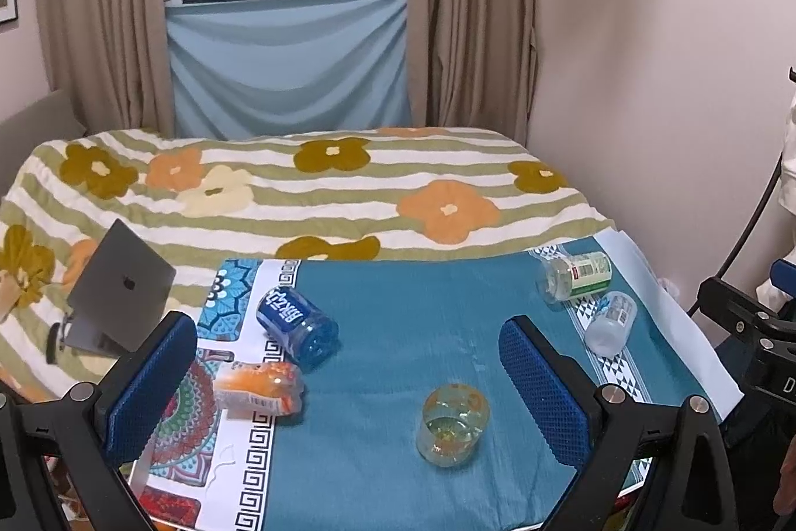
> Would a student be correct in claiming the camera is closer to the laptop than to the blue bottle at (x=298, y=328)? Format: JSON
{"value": "no"}
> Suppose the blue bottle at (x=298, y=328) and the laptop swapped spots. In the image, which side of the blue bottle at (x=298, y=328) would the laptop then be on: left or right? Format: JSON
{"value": "right"}
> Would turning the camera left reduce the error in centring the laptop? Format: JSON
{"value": "yes"}
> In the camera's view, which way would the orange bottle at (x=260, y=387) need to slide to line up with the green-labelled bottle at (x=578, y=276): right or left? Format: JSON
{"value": "right"}
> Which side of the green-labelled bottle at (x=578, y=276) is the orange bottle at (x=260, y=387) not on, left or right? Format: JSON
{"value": "right"}
